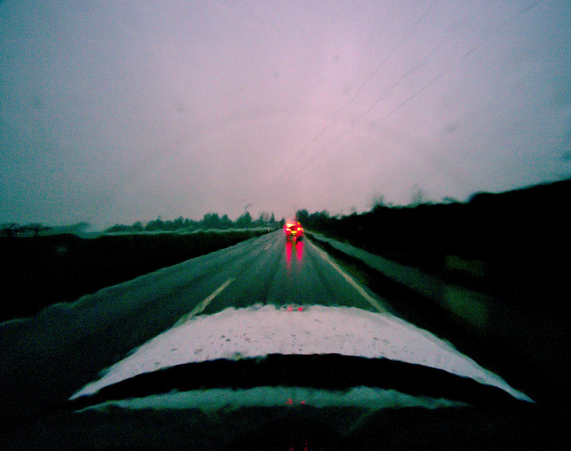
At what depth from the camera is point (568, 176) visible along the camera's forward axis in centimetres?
1398

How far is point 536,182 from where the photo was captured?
45.9ft

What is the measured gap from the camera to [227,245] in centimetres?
2032

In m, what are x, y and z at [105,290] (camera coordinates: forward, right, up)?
(5.89, -5.08, -1.81)

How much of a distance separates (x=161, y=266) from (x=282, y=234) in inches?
525

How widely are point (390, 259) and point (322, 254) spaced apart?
3483 millimetres

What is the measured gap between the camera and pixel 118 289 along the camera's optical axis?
6015 mm

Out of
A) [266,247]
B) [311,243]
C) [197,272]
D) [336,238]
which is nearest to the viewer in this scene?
[197,272]

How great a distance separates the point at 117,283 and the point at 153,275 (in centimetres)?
111

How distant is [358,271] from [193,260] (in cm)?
818

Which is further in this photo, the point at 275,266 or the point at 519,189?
the point at 519,189

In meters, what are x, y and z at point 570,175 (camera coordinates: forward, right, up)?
(16.25, 21.36, 3.64)

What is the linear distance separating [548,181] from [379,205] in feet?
103

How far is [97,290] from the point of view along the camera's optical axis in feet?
20.8

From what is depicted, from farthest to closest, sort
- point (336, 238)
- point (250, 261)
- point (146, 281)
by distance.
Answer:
1. point (336, 238)
2. point (250, 261)
3. point (146, 281)

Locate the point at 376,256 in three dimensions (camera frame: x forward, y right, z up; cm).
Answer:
(1143, 463, -171)

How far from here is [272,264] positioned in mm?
8619

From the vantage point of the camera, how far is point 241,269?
24.9ft

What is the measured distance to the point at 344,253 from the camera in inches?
473

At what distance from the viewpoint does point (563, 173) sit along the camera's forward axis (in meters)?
14.4

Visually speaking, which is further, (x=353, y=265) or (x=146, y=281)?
(x=353, y=265)

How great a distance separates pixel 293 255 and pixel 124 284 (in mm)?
16645

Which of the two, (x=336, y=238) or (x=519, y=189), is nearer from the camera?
(x=519, y=189)
